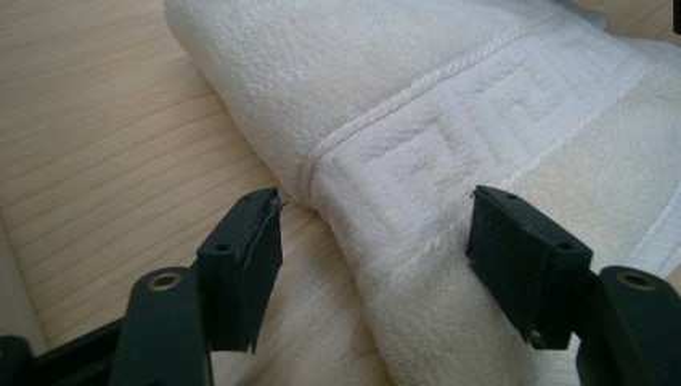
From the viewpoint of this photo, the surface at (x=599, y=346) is 6.2 cm away.
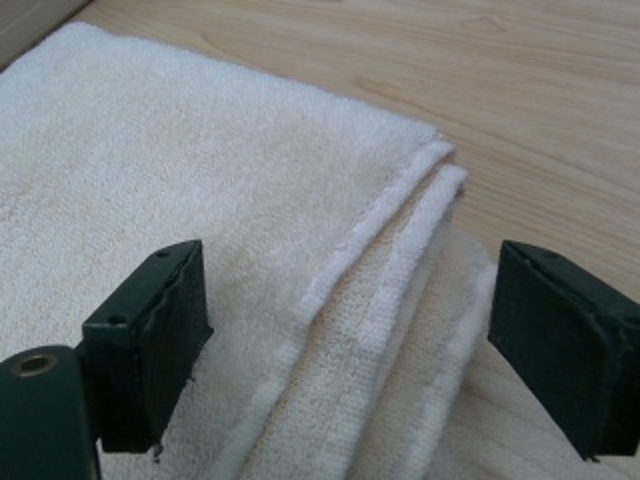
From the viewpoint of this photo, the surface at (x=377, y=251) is 9.5 cm away.
